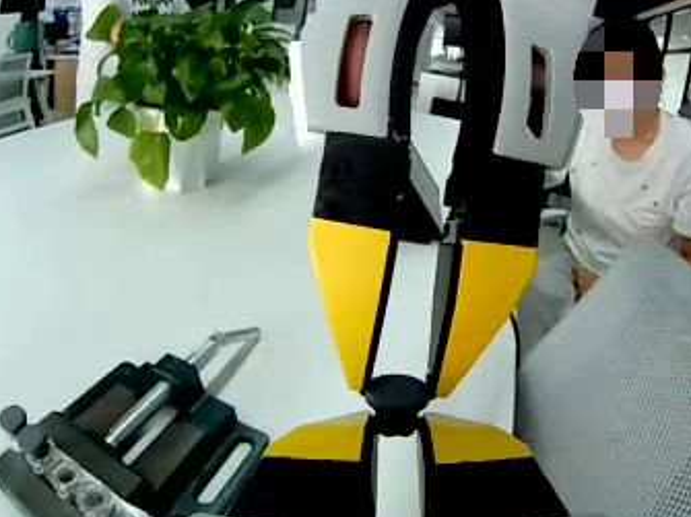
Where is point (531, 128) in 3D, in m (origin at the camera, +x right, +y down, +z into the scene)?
(0.049, -0.035, 0.105)

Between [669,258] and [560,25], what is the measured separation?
24.1cm

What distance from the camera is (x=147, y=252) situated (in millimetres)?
480

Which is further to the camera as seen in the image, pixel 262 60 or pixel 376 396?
pixel 262 60

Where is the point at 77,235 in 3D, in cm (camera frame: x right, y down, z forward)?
(-34.8, -2.3, 48.8)

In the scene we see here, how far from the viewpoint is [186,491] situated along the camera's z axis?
8.87 inches

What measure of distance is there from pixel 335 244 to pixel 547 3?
90mm

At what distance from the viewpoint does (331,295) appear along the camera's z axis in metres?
0.112

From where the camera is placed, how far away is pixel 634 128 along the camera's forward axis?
2.526 ft

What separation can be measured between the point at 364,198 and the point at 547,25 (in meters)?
0.071

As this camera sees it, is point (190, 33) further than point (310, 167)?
No

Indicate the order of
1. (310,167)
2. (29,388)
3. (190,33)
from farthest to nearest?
1. (310,167)
2. (190,33)
3. (29,388)

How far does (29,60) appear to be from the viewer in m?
2.184

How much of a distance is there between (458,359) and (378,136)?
6.2 centimetres

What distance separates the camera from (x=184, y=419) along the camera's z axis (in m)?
0.254

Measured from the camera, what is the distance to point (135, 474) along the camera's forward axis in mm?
191

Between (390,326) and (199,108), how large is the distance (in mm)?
411

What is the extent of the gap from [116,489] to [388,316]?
0.303 meters

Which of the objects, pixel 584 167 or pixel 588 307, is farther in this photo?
pixel 584 167

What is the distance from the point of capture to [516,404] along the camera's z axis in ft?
1.145

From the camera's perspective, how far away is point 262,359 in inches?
13.83

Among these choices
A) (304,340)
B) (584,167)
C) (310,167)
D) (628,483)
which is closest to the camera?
(628,483)

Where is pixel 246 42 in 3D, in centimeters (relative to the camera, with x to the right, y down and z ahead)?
(-15.0, -30.9, 56.5)
